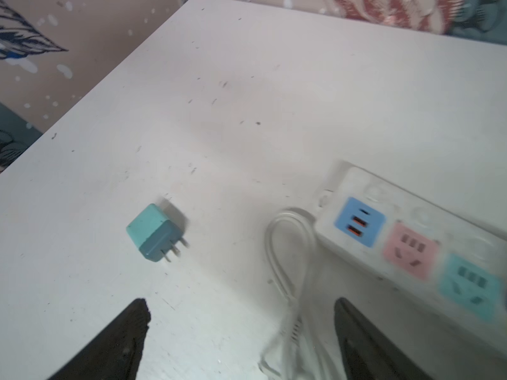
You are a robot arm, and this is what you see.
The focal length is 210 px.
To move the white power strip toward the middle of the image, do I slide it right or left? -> left
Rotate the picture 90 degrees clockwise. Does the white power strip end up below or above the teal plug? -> below
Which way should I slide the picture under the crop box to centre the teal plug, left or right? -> right
